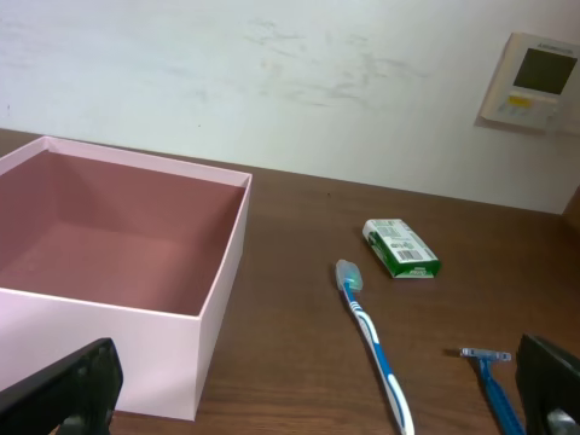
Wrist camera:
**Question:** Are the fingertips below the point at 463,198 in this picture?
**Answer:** yes

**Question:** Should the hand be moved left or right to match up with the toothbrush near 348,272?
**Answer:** right

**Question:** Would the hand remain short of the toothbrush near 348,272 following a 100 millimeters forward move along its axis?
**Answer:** yes

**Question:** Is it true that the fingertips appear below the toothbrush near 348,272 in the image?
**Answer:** yes

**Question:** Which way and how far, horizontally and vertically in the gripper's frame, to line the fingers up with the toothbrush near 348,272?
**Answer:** 39 millimeters to the right, 147 millimeters down

